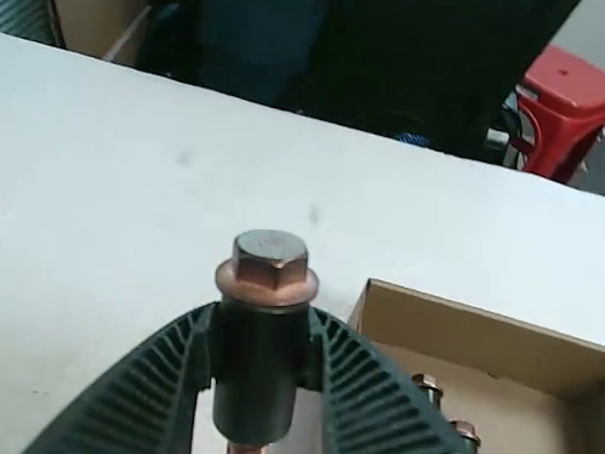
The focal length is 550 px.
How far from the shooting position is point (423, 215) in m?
0.438

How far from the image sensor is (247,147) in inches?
18.15

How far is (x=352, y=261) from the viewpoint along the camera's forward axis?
1.277 ft

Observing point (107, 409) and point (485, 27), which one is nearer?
point (107, 409)

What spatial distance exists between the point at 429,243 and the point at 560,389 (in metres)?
0.131

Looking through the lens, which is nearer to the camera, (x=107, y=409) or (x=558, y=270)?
(x=107, y=409)

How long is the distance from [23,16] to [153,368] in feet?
4.404

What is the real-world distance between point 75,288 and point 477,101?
643 millimetres

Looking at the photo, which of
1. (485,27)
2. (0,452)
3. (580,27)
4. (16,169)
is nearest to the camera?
(0,452)

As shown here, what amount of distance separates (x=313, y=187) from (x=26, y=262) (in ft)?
0.704

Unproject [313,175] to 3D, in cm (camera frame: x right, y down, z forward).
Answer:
(0.9, -4.2, 44.9)

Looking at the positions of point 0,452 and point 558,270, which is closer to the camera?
point 0,452

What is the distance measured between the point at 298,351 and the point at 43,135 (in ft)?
1.259

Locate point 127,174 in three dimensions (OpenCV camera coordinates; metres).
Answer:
(-0.133, -0.040, 0.411)

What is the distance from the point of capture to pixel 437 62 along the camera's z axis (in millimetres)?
740

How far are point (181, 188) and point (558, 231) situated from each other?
0.313 meters

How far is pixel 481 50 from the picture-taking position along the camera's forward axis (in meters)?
0.725

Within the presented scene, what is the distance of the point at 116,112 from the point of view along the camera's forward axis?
46.5cm

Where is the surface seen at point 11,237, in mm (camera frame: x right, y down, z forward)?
(-188, 7, 348)

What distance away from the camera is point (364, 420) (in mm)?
91

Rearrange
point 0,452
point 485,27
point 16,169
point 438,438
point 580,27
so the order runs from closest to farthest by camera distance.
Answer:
point 438,438 → point 0,452 → point 16,169 → point 485,27 → point 580,27

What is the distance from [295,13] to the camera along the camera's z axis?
542 millimetres

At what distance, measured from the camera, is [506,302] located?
396 mm
